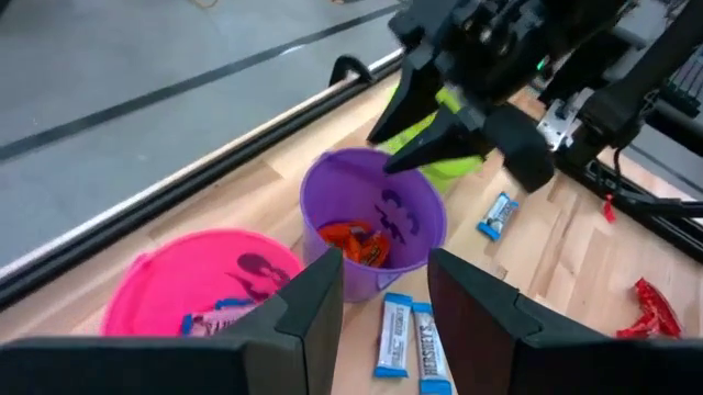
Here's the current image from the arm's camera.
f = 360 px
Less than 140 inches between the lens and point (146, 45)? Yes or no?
Yes
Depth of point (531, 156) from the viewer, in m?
Approximately 0.212 meters
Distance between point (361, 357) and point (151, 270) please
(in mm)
Approximately 219 millimeters
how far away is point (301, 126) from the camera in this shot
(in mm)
Approximately 540 millimeters
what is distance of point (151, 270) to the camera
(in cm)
Approximately 26.6 centimeters
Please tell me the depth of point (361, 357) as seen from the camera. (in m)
Approximately 0.367 meters
